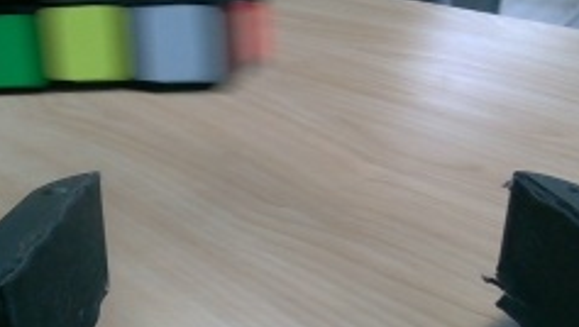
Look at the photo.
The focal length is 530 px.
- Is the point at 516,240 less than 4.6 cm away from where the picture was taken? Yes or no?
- no
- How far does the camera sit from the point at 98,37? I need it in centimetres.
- Somewhere near 10.0 cm.
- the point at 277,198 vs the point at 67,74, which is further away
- The point at 277,198 is further.
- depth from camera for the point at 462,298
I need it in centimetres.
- It's about 23.2 cm away.
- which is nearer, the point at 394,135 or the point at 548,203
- The nearer one is the point at 548,203.
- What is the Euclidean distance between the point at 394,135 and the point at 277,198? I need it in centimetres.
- Straight line: 9.6 cm.
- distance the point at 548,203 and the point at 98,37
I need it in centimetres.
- ~8.5 cm
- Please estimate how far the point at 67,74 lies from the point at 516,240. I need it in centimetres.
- Around 9.0 cm, point to point.
